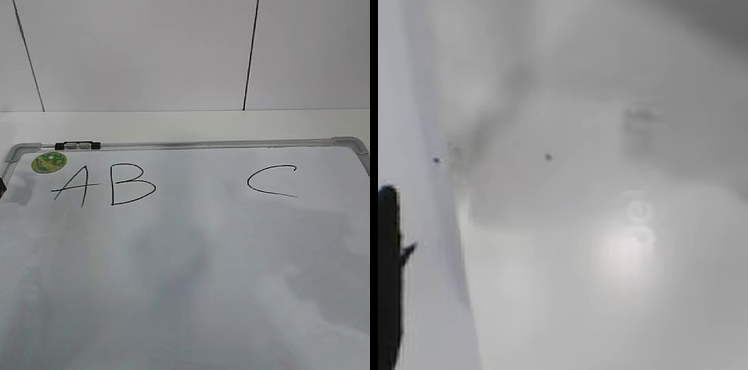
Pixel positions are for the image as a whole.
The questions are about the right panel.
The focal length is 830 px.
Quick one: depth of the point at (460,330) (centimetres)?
It's about 20.5 centimetres away.
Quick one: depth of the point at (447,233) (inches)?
It's 7.7 inches away.
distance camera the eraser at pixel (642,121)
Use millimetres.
I'd say 137 millimetres.
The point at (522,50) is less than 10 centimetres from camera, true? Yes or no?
No
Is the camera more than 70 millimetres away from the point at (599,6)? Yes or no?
Yes
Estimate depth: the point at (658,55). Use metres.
About 0.133 metres from the camera.
